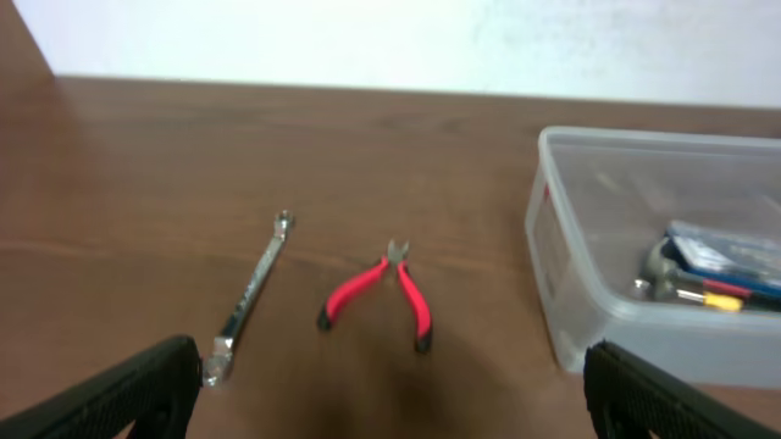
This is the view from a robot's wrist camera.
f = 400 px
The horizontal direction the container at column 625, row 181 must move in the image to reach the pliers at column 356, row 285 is left.
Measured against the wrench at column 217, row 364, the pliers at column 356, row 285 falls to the right in the image.
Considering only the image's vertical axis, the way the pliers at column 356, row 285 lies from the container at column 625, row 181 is down.
